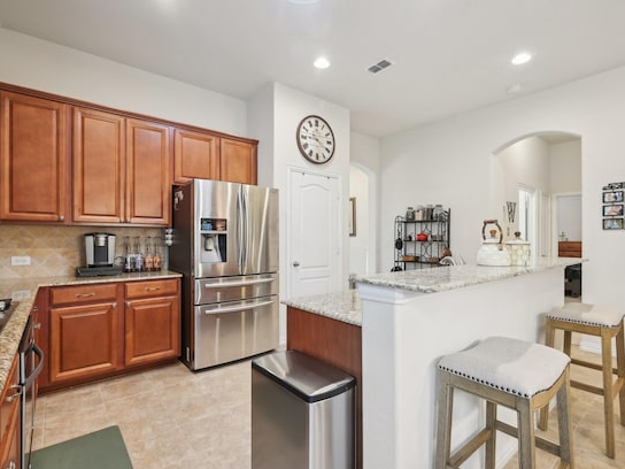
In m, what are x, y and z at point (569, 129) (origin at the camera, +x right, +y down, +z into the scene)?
(2.90, -1.19, 3.71)

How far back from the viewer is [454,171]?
4.82 meters

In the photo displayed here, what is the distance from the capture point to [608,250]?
344 cm

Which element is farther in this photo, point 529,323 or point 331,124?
point 331,124

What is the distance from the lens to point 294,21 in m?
2.74

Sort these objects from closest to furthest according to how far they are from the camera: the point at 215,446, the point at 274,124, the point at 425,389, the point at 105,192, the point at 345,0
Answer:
1. the point at 425,389
2. the point at 215,446
3. the point at 345,0
4. the point at 105,192
5. the point at 274,124

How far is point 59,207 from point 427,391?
10.4 feet

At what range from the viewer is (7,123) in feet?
8.91

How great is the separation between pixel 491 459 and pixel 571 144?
6993 mm

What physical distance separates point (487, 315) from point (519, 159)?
15.6 ft

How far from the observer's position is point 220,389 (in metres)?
2.84

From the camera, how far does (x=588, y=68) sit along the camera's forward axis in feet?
11.2

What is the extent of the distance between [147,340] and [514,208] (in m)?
5.48

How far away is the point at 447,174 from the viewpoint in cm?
490

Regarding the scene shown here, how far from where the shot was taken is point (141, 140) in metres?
3.33

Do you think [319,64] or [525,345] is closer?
[525,345]

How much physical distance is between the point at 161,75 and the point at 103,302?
8.00 feet

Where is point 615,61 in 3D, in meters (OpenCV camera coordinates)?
(3.02, -1.72, 3.27)

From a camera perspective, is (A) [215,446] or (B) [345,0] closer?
(A) [215,446]

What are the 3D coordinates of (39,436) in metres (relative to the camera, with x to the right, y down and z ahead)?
(-1.74, 1.28, 2.20)

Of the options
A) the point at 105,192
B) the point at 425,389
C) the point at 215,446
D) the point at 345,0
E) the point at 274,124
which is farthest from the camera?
the point at 274,124

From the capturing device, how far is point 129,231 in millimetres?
3564

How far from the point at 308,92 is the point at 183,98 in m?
1.43
